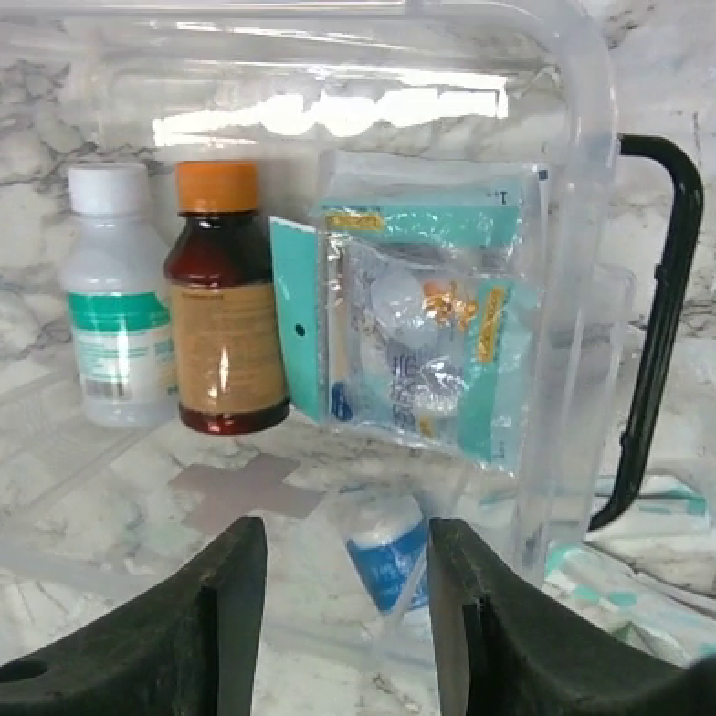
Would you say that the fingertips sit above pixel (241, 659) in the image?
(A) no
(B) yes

B

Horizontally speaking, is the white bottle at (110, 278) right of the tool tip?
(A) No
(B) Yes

A

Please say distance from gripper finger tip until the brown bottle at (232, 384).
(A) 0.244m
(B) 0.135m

B

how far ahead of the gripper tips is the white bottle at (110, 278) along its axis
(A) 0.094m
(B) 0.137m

B

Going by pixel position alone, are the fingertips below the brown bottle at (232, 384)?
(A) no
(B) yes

B

